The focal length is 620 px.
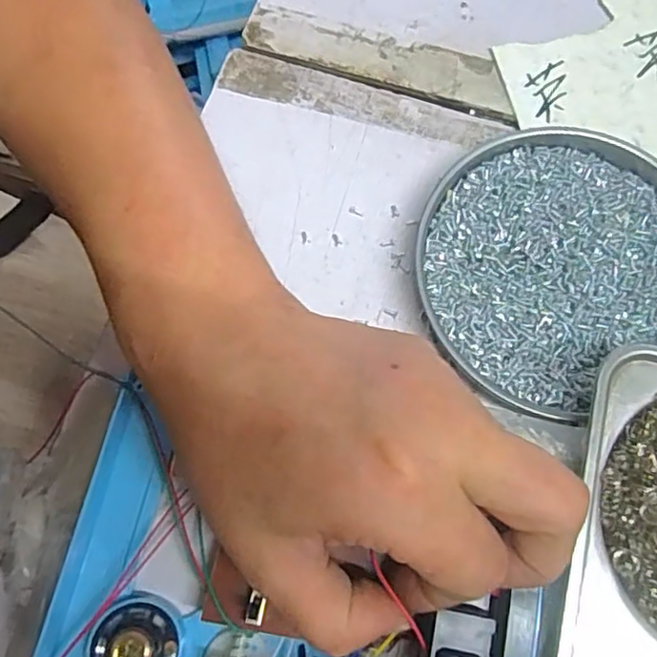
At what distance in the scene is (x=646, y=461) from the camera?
0.225 m

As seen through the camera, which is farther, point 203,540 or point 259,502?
point 203,540

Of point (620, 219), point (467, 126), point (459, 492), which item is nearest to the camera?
point (459, 492)

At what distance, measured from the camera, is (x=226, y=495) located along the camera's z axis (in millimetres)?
176

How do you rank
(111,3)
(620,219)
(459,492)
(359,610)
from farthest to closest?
(620,219) > (111,3) > (359,610) > (459,492)

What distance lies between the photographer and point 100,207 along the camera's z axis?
8.13 inches

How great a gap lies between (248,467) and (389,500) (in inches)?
1.59

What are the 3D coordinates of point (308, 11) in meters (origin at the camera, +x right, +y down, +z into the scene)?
(-0.011, -0.172, 0.333)

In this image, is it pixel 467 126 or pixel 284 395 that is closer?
pixel 284 395

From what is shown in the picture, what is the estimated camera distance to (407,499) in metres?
0.156

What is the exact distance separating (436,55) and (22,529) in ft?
0.955

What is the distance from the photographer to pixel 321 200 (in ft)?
1.001

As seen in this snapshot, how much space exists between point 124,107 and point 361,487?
164 millimetres

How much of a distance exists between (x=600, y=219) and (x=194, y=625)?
0.808 ft

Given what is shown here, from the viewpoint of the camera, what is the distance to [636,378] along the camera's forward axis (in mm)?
232

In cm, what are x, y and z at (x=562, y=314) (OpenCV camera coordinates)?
(10.7, -0.7, 27.5)

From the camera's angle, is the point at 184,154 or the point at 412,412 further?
the point at 184,154

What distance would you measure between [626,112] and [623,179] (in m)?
0.046

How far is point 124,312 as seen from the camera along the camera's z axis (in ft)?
0.654

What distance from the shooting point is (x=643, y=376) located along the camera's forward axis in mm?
232

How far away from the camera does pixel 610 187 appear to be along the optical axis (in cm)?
28.9

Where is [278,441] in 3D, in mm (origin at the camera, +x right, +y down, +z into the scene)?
(-13, 30, 167)

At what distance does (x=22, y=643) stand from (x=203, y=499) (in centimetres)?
9.7
